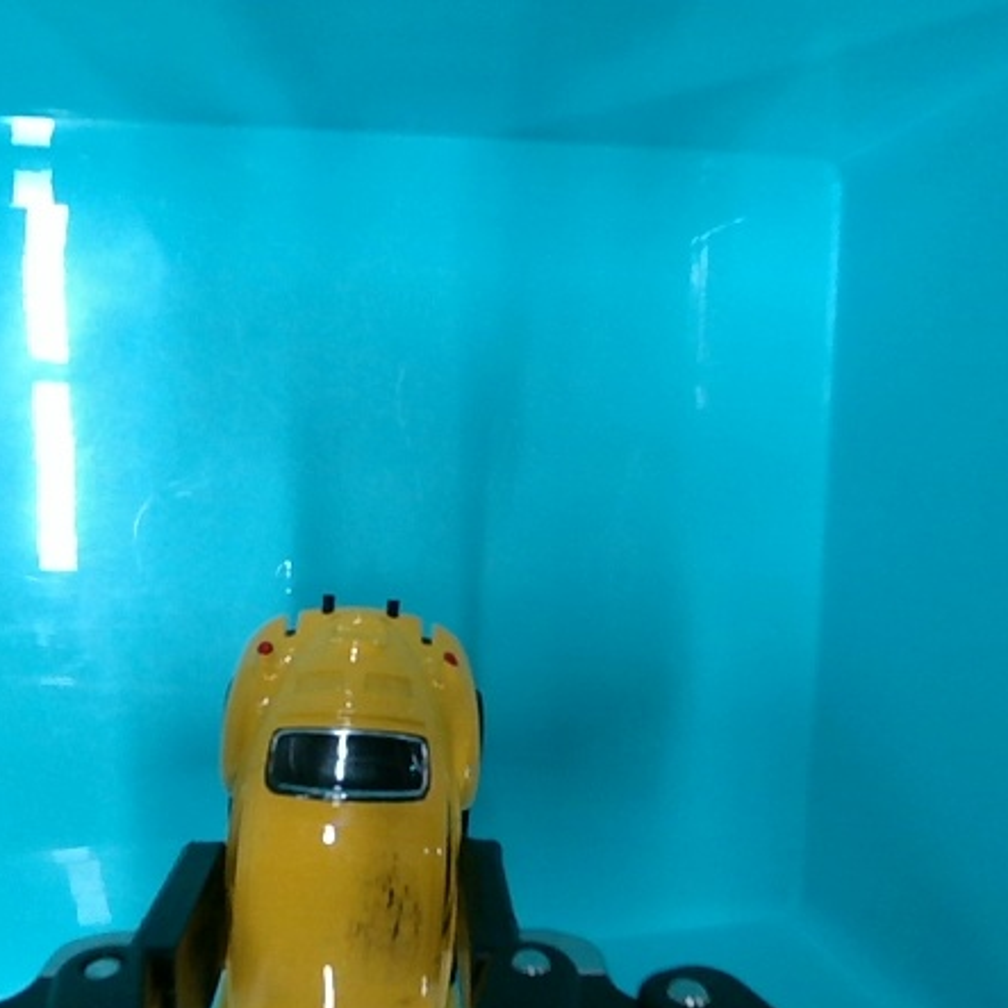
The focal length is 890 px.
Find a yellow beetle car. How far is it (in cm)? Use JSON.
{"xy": [353, 715], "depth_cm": 14.2}
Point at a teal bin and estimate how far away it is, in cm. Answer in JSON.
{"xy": [656, 342], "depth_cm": 23.3}
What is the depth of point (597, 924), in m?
0.251
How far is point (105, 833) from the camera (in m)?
0.225
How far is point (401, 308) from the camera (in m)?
0.220
